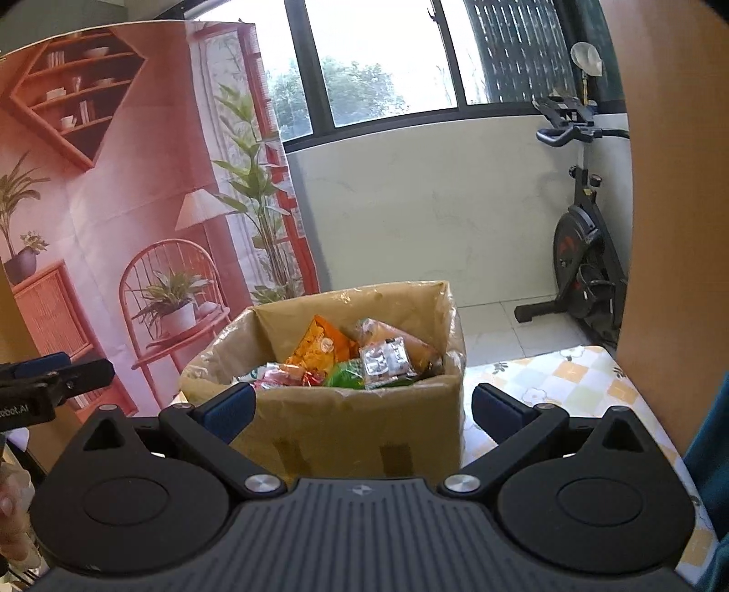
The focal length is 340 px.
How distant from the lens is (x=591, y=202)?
3.510ft

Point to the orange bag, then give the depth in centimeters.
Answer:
(321,349), 42.3 centimeters

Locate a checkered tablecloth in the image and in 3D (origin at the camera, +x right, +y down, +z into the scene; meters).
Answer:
(570,387), at (0.347, 0.142, 0.473)

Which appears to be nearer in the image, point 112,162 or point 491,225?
point 112,162

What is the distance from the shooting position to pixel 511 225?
162.1 centimetres

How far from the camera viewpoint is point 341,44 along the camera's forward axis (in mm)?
1488

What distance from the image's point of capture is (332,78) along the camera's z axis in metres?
1.580

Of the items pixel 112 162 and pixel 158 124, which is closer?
pixel 112 162

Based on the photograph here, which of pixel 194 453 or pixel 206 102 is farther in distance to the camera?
pixel 206 102

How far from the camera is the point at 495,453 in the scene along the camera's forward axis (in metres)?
0.065

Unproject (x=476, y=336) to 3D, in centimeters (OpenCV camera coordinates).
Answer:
(56.5, 16.7, 158.7)

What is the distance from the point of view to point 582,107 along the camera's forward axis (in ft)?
3.421

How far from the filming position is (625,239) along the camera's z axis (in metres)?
1.189

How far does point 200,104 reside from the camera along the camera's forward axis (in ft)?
3.486

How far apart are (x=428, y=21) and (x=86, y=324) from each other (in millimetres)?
2103

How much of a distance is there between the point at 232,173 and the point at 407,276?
104.5 centimetres

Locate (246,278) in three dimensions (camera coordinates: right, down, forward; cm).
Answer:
(-46.8, -9.5, 134.9)

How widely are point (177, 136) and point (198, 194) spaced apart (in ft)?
0.808

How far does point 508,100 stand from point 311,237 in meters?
1.338
